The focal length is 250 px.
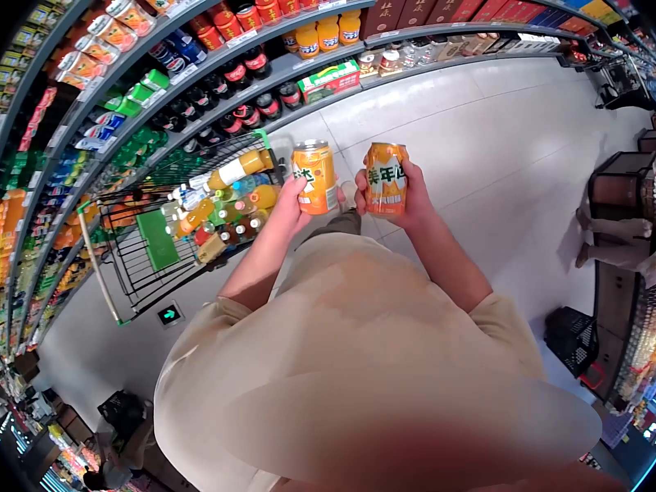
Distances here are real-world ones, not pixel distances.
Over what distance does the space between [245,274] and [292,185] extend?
0.583 feet

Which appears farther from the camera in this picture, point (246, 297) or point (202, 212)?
point (202, 212)

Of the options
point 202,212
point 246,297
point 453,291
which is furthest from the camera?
point 202,212

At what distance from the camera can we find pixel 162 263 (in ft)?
3.11

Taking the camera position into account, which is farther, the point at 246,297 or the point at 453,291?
the point at 246,297

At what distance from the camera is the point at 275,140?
4.870ft

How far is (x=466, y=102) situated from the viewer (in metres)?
1.48

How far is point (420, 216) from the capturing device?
39.2cm

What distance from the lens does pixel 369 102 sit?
1480mm

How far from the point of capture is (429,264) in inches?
16.14

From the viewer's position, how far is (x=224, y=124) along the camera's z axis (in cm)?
112.4

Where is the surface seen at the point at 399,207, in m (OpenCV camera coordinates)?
(0.110, -0.059, 0.374)

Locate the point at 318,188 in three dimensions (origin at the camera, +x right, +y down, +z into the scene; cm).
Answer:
(-1.5, -8.7, 37.3)

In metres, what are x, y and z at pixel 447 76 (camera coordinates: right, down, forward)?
(0.866, -1.256, 1.388)

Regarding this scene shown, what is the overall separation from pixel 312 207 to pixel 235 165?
1.960 ft

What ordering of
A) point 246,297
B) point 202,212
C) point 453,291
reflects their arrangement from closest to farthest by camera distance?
point 453,291
point 246,297
point 202,212

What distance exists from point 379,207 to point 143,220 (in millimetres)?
1024

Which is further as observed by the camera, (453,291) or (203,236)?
(203,236)

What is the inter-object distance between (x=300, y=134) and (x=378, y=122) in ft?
1.71

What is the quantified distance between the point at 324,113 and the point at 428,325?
5.064 ft

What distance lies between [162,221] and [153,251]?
0.475ft

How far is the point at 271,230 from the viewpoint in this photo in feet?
1.33

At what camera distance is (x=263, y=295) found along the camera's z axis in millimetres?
455
